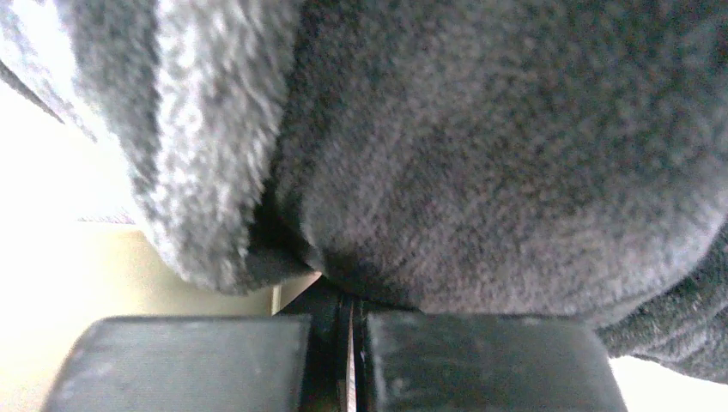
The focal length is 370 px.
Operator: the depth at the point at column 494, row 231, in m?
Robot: 0.069 metres
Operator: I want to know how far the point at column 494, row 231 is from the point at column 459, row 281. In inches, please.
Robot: 0.5 inches
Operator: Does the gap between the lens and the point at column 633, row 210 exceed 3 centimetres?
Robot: yes
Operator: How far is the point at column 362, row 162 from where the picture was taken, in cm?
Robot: 6.8 centimetres
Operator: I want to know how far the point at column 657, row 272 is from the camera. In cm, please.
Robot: 6.9 centimetres
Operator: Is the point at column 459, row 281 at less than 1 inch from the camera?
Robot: no
